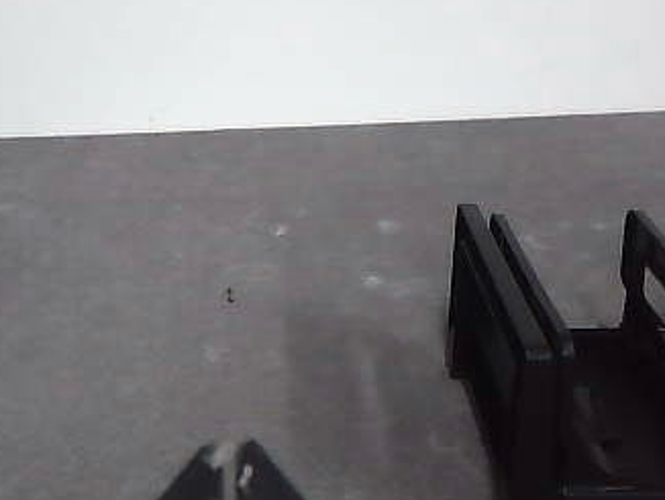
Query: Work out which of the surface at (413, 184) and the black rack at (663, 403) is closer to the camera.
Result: black rack at (663, 403)
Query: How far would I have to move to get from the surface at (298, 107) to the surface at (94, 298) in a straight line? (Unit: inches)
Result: 12.2
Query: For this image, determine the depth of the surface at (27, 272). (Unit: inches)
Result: 19.8
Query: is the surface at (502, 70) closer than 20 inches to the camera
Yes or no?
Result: No
